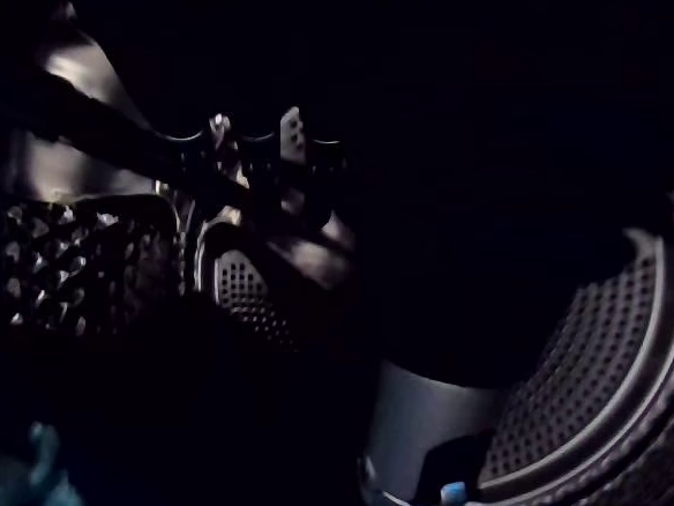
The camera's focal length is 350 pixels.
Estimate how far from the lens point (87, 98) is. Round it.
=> Depth: 10cm.
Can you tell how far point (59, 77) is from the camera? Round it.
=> The camera is 10cm from point (59, 77).
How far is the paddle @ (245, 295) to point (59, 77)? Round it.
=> Around 42cm, point to point.
